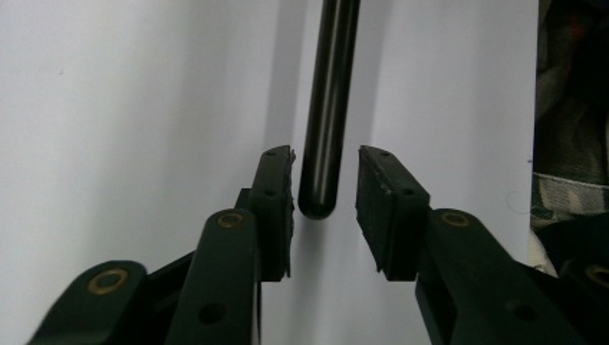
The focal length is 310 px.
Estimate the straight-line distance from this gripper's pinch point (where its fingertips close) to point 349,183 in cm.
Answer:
2.8

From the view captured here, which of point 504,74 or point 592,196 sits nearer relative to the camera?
point 504,74

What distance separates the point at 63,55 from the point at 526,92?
0.696ft

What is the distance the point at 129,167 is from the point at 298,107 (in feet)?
0.246

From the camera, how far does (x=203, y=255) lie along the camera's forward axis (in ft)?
0.197

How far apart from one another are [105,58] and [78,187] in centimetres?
5.6

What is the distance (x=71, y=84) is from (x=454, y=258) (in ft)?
0.504

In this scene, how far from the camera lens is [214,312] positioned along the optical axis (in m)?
0.050

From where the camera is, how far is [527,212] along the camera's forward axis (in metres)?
0.146

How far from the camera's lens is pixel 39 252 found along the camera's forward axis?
121mm

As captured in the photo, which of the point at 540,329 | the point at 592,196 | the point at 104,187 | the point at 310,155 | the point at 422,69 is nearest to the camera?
the point at 540,329

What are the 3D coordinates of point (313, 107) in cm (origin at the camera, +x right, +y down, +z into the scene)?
(0.2, -1.8, 8.4)

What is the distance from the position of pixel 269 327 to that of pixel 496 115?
5.59 inches

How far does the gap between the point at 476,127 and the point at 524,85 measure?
35mm

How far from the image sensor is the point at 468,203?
0.143 m

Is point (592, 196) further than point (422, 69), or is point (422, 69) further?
point (592, 196)

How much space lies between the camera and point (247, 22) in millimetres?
140

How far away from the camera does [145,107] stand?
5.17 inches

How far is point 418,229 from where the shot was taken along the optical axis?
0.077 metres

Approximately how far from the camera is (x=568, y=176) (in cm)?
18.4

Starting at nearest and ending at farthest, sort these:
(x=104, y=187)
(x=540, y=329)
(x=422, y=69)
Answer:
(x=540, y=329) → (x=104, y=187) → (x=422, y=69)

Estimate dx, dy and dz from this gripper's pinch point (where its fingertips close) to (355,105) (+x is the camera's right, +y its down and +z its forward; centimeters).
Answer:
(1.3, -3.2, 3.0)

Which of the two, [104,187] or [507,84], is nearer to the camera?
[104,187]

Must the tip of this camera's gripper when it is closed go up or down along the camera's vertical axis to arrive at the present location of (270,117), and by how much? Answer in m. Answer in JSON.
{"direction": "up", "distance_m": 0.026}

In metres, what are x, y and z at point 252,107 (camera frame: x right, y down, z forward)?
(-0.023, -0.029, 0.136)

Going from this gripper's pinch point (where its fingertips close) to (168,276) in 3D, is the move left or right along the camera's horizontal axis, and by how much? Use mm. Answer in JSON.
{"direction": "left", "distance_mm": 39}

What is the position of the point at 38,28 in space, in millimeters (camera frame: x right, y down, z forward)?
(-112, -61, 130)
